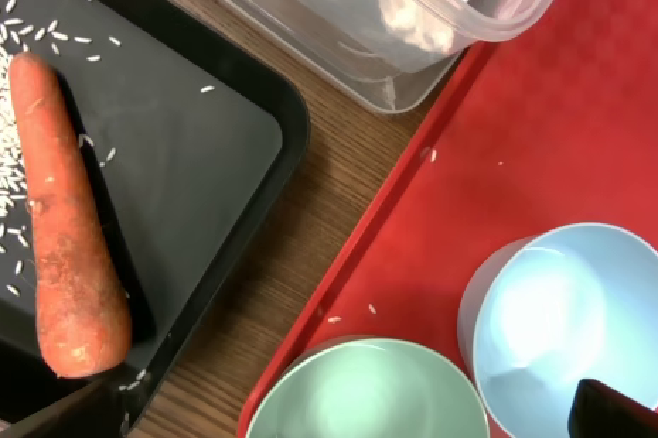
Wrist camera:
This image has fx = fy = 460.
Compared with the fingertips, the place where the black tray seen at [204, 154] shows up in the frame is higher.
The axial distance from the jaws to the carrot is 113 millimetres.
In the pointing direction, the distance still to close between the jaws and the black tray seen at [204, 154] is 160 millimetres.
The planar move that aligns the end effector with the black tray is 75 millimetres to the left and 9 millimetres up.
